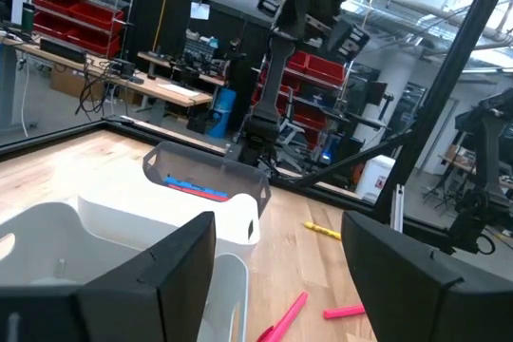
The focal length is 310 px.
Which way to the pink marker at 352,310 from the tool tip, left or right? Answer: Right
Please estimate how far the pink marker at 352,310 lies ahead of the gripper tips along its pointing axis. Answer: 8.6 inches
